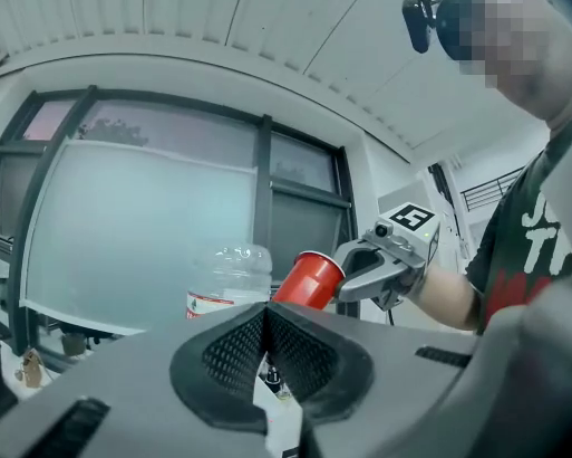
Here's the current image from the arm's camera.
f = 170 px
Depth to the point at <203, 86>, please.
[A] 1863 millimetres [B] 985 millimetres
[B] 985 millimetres
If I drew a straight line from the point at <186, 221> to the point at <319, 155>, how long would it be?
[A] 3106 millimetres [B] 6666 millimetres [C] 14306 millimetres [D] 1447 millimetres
[D] 1447 millimetres
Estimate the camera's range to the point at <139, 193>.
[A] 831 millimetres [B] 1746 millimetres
[A] 831 millimetres
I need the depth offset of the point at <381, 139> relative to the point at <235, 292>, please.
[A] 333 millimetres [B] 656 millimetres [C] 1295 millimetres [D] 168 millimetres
[C] 1295 millimetres
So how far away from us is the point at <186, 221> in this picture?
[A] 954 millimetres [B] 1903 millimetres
[A] 954 millimetres
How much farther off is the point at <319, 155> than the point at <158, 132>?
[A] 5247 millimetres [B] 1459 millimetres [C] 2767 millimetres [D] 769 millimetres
[D] 769 millimetres
